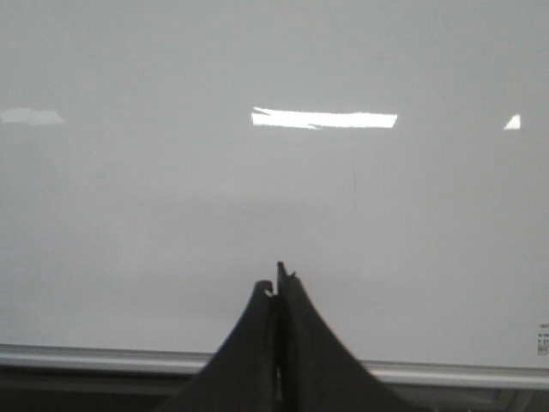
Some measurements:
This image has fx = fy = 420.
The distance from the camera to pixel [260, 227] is 14.0 in.
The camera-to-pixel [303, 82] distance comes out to 13.4 in.
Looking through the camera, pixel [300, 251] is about 14.2 in away.
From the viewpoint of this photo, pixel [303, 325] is 3.4 in away.
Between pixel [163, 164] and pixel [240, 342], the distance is 11.3 in.
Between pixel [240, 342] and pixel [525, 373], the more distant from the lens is pixel [525, 373].
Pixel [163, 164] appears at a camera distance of 13.8 in.
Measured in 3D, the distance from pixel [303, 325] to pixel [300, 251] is 10.8 in.
